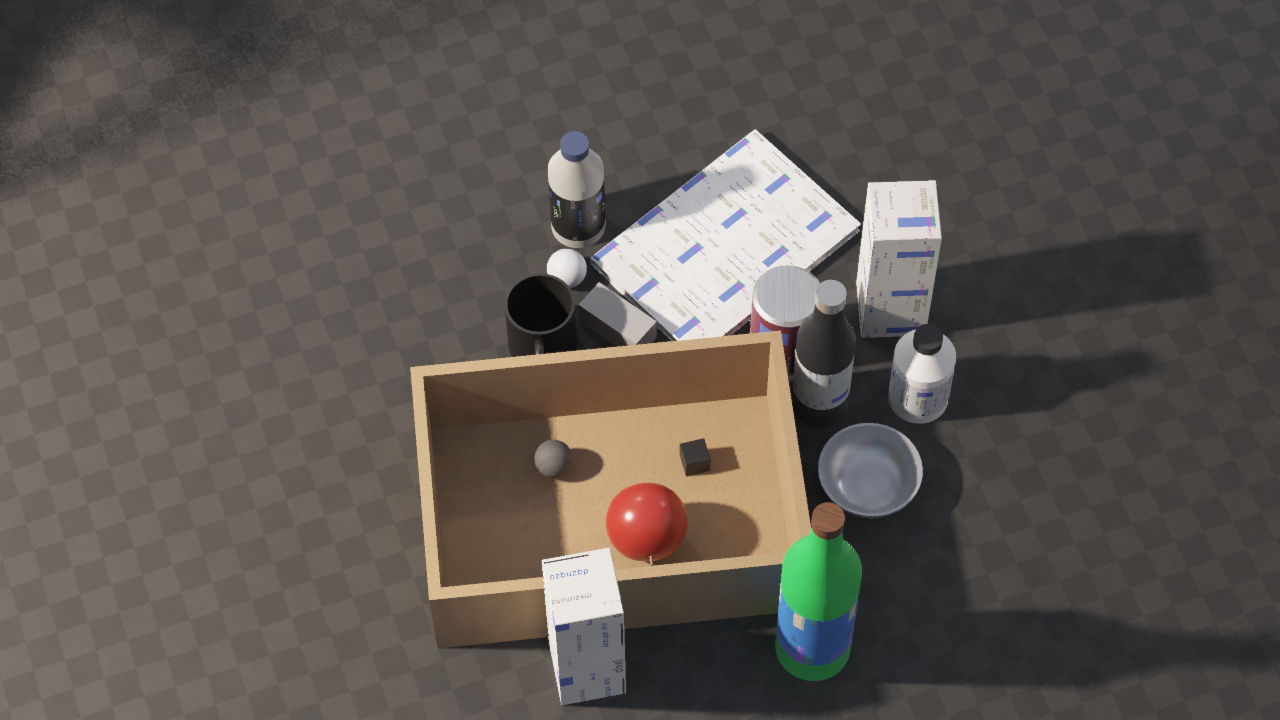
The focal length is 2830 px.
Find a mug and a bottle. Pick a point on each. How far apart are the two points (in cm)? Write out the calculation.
Mug: pixel (540, 316), depth ≈ 304.4 cm
Bottle: pixel (576, 192), depth ≈ 299.0 cm
Offset in the image plane ≈ 13.6 cm
Depth offset = 304.4 − 299.0 = 5.4 cm
Straight-line distance = √(offset in the image plane² + depth offset²) = √(13.6² + 5.4²) = 14.6 cm
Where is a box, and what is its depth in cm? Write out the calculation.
Location: (898, 257)
Opposite edges: (860, 254), (936, 264)
Span in pixels = √((936 − 860)² + (264 − 254)²) = 77 px
Real span ≈ 7.8 cm
Depth = focal length × real span ÷ span in pixels = 2830 × 7.8 ÷ 77 = 286.7 cm
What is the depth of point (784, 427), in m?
2.847
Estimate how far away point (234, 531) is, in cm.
292.8
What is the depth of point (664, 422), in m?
2.983
